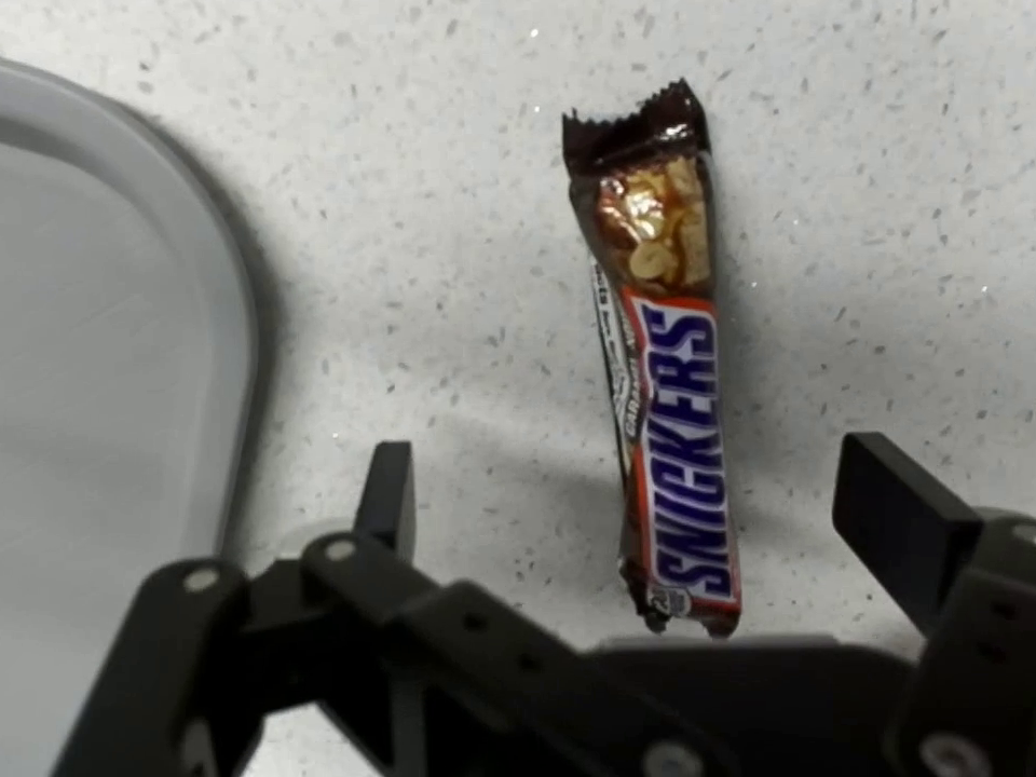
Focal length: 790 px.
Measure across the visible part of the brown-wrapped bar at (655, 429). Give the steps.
Real size ≈ 12.3 cm
Opposite edges: (633, 113), (669, 618)
Size in pixels = sqrt((669 - 633)^2 + (618 - 113)^2) = 506 px
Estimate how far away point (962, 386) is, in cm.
20.3
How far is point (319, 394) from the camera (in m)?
0.21
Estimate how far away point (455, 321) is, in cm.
19.8
